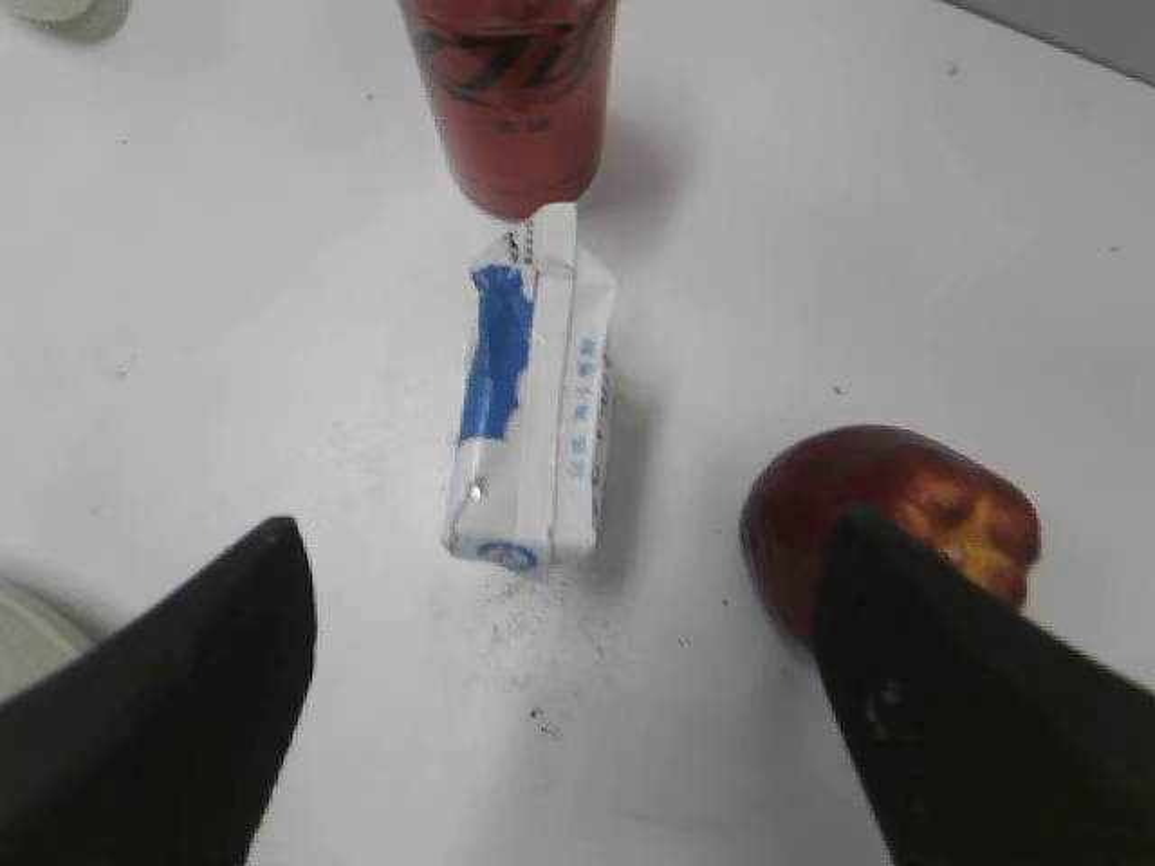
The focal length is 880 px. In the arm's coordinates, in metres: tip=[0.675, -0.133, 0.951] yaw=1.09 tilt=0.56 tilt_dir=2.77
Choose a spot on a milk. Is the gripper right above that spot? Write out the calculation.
Milk: at (533, 421)
Going straight down, the gripper lands at: (597, 549)
Gap right in the image: about -0.010 m
Gap up in the image: about 0.028 m
Image right, in the arm's axes = (cos(yaw), sin(yaw)) = (cos(1.09), sin(1.09)) = (0.462, 0.887)
Image up, in the arm's axes = (-sin(yaw), cos(yaw)) = (-0.887, 0.462)
Move = gap right * image right + gap up * image up = -0.010 * (0.462, 0.887) + 0.028 * (-0.887, 0.462) = (-0.029, 0.004) m
New position = tip + move = (0.675, -0.133) + (-0.029, 0.004) = (0.646, -0.129) m
Distance to move = sqrt((-0.029)^2 + 0.004^2) = 0.029 m
Lined up (within 0.02 m)? 0.029 >= 0.02, so no
